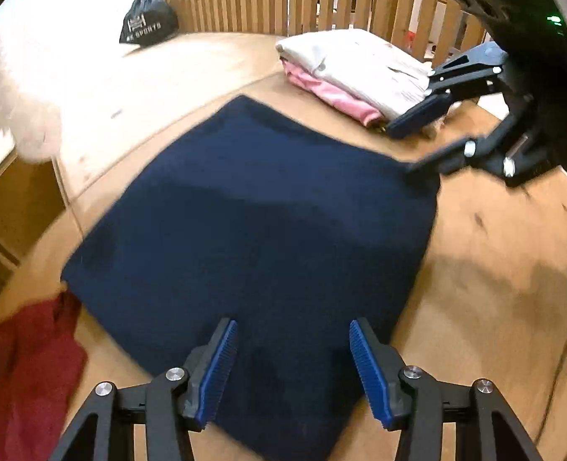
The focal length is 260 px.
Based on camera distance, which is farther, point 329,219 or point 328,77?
point 328,77

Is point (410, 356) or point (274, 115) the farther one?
point (274, 115)

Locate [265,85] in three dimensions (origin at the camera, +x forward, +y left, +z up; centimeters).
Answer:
(34.1, 2.9, 21.9)

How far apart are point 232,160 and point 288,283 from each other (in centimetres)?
12.5

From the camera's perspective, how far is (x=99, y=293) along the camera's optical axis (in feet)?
0.478

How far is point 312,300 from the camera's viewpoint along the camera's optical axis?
5.94 inches

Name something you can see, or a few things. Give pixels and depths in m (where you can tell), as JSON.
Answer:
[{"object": "wooden railing", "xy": [319, 1]}, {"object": "dark navy garment", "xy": [256, 231], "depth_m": 0.176}, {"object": "round wooden table", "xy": [498, 285], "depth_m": 0.158}, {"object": "black bag", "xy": [147, 21]}, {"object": "crumpled red garment", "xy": [18, 373]}]

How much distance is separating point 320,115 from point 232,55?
1.118ft

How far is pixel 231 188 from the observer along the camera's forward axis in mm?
198

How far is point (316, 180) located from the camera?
0.671ft

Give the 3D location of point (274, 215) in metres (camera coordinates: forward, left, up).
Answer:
(0.183, 0.007, 0.011)

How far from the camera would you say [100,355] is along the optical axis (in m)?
0.135

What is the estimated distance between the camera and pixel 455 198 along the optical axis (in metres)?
0.211

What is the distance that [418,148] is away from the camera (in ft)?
0.841

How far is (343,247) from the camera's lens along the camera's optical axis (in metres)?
0.170

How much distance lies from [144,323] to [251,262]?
8.2cm

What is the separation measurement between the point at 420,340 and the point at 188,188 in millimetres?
207

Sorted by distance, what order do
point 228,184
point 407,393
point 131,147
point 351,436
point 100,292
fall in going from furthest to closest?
point 131,147, point 228,184, point 100,292, point 351,436, point 407,393
